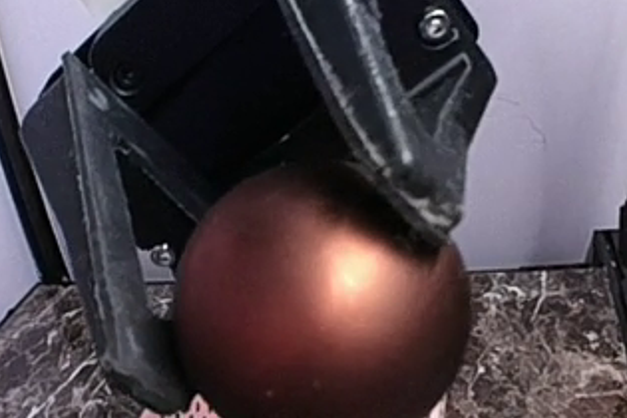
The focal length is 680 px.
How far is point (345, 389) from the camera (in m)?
0.088
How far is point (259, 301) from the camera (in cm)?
8.7
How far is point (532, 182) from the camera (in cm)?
75.8
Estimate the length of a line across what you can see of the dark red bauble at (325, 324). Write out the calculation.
Actual span ≈ 4.3 cm
Opposite edges: (193, 234), (438, 401)
Span in pixels = √((438 − 193)² + (401 − 234)²) = 297 px
